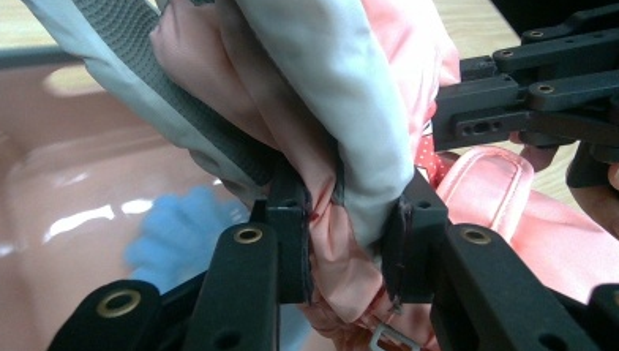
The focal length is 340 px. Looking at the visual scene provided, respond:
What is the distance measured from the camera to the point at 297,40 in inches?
2.45

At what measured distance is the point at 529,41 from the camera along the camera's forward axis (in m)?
0.152

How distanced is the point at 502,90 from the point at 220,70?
0.100 m

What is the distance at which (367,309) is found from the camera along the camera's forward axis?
0.315 ft

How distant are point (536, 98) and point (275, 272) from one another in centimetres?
11.7

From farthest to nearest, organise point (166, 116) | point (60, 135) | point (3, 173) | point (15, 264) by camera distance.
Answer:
point (60, 135) → point (3, 173) → point (15, 264) → point (166, 116)

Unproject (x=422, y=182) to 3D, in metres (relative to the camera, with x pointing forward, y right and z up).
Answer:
(0.086, 0.028, -0.002)

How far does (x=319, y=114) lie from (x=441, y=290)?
0.046 meters

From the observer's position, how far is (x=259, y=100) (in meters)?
0.083

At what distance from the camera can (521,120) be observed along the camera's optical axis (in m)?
0.127

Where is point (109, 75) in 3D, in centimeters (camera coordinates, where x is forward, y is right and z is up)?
(8.8, -5.2, 2.6)

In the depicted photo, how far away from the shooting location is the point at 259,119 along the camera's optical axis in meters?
0.089

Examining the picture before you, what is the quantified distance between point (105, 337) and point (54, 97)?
0.730ft

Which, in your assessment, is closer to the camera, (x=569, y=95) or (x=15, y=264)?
(x=569, y=95)

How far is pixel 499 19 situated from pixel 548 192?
0.330 meters

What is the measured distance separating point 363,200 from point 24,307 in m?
0.210

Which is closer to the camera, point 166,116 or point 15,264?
point 166,116

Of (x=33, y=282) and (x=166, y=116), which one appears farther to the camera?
(x=33, y=282)

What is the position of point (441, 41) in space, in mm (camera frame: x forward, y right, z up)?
(100, 39, 39)

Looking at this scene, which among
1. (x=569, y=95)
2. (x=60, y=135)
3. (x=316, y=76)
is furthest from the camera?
(x=60, y=135)

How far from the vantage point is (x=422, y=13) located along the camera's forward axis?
8.8 centimetres

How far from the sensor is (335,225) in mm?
89

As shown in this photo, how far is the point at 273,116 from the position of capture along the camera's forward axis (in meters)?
0.084
